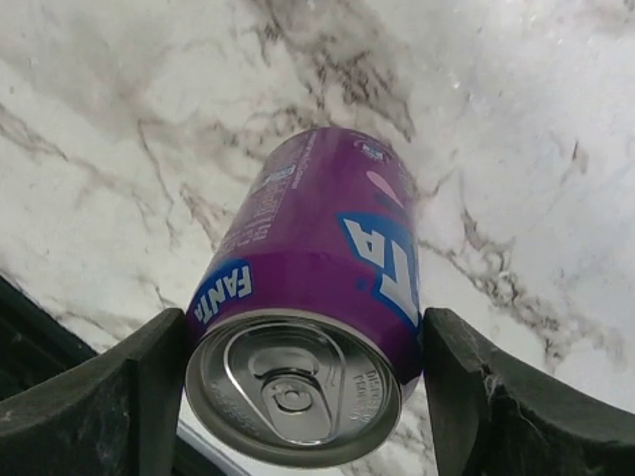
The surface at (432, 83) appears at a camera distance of 200 millimeters.
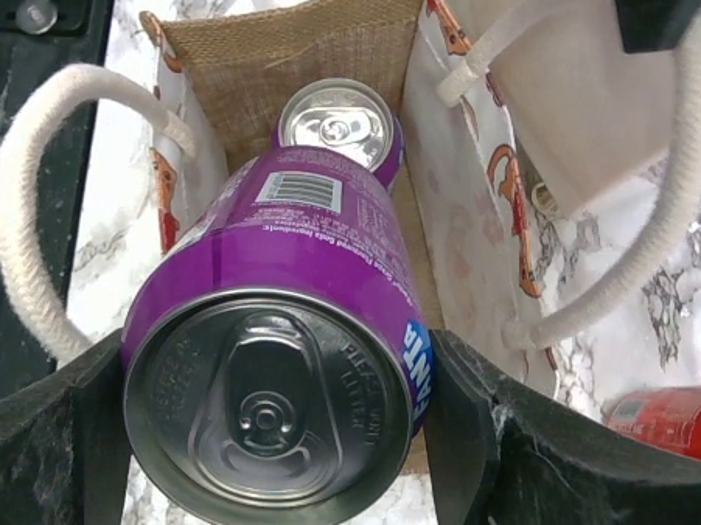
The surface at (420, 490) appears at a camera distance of 364 millimeters.
